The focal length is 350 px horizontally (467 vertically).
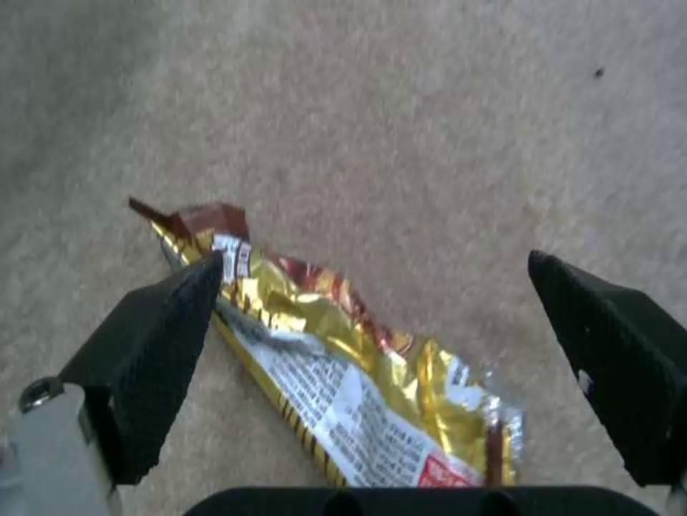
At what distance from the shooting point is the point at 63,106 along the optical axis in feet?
0.83

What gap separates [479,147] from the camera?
0.22m

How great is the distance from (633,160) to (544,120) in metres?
0.05

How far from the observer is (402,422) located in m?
0.15

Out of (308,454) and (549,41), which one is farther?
(549,41)

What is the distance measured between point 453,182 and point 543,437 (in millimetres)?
113

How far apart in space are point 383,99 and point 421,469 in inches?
6.71

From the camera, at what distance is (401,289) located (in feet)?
0.63

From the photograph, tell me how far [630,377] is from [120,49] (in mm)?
338

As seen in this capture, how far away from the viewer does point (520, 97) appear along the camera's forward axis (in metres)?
0.23

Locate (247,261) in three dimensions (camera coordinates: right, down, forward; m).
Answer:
(-0.047, 0.002, 0.170)

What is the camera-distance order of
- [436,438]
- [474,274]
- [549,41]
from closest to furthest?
[436,438], [474,274], [549,41]

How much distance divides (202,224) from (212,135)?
6.6 cm

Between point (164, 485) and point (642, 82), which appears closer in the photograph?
point (164, 485)

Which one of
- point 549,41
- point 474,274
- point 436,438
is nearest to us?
point 436,438

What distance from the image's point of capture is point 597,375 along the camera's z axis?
0.290ft

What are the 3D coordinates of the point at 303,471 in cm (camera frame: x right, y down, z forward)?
(-2.0, 7.9, 17.0)

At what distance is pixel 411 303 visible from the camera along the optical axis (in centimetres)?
19.0

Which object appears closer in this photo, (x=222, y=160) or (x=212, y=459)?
(x=212, y=459)

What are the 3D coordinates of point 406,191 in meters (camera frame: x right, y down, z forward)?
(0.037, -0.029, 0.212)

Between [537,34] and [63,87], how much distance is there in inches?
13.64

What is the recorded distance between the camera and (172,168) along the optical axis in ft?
0.75

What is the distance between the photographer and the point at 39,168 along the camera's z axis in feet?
0.77
